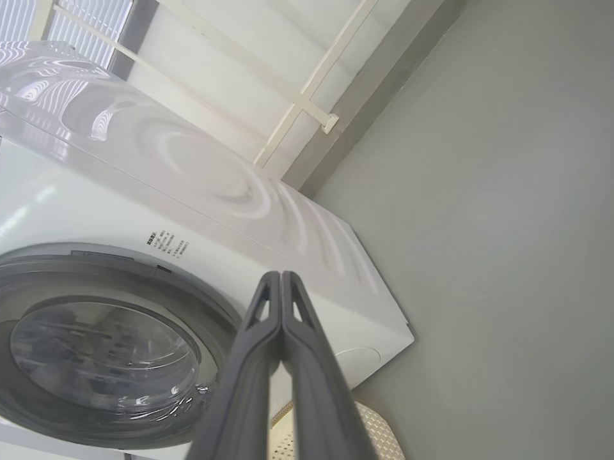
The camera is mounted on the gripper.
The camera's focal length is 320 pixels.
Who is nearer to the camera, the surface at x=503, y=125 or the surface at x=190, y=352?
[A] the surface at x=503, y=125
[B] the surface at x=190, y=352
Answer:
[B] the surface at x=190, y=352
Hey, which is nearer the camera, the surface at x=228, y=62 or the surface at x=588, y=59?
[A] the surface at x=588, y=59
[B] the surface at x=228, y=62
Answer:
[A] the surface at x=588, y=59
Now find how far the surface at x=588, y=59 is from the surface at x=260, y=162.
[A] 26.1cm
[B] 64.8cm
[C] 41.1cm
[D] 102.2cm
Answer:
[D] 102.2cm
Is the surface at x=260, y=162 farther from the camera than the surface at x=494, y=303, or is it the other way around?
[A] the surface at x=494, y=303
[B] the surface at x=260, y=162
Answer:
[B] the surface at x=260, y=162
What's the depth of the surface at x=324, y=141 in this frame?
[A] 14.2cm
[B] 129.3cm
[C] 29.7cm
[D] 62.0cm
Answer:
[B] 129.3cm
